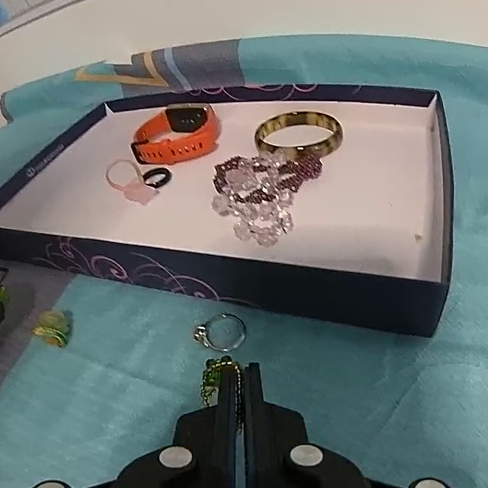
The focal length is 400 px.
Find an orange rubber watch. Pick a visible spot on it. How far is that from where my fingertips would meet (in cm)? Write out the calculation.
Where the fingertips would meet: at (238, 390), depth ~ 12.9 cm
Orange rubber watch: at (201, 128), depth ~ 27.2 cm
Ahead = object depth - fingertip depth = 27.2 - 12.9 = 14.3 cm
Right of the fingertips ~ -2.5 cm
Down from the fingertips ~ -14.6 cm
Straight-line distance = sqrt(ahead**2 + right**2 + down**2) = sqrt(14.3**2 + (-2.5)**2 + (-14.6)**2) = 20.6 cm
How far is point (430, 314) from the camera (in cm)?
13.6
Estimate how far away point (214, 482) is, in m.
0.075
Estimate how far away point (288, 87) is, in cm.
27.6
